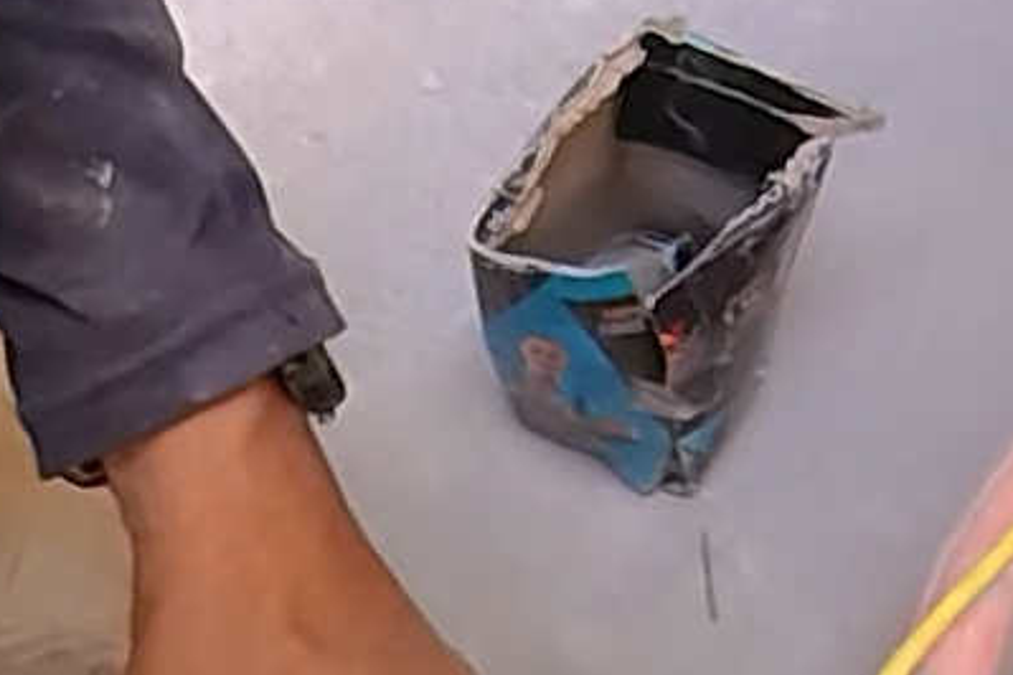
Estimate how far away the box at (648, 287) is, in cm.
51.4
